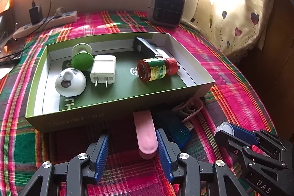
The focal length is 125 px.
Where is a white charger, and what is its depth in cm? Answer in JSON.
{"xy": [103, 71], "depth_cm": 15.4}
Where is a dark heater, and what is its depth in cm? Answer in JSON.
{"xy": [166, 7], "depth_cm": 30.1}
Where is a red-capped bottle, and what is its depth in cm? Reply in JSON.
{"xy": [156, 69], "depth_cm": 15.9}
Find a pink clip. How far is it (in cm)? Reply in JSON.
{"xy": [191, 109], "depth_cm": 15.0}
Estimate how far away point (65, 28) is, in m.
0.287
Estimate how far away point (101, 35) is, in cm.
19.2
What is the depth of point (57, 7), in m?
0.358
